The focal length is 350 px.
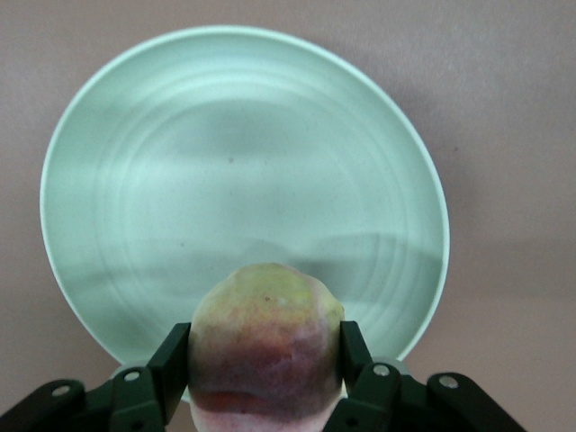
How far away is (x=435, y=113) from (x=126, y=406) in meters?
0.178

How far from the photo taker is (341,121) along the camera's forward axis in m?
0.172

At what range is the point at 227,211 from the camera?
20.1cm

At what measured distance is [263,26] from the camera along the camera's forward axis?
6.84 inches

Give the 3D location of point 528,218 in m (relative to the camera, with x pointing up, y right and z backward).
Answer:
(0.000, 0.127, -0.184)

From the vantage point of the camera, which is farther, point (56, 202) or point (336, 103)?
point (56, 202)

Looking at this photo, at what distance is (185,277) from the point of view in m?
0.217

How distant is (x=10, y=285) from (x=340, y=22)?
0.276 m

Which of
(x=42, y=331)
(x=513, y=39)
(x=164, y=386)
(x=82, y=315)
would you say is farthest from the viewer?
(x=42, y=331)

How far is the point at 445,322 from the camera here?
20.9 cm

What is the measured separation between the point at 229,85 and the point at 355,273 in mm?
123

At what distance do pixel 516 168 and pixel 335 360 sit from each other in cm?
13.4

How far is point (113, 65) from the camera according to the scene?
6.34 inches

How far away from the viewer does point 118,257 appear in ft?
0.707

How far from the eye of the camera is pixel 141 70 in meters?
0.170

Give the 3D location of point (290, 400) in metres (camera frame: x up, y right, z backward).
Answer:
(-0.065, 0.000, -0.124)

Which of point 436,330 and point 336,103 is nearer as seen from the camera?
point 336,103

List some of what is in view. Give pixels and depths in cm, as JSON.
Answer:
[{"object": "fuzzy pink-green peach", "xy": [267, 342], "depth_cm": 12.8}]
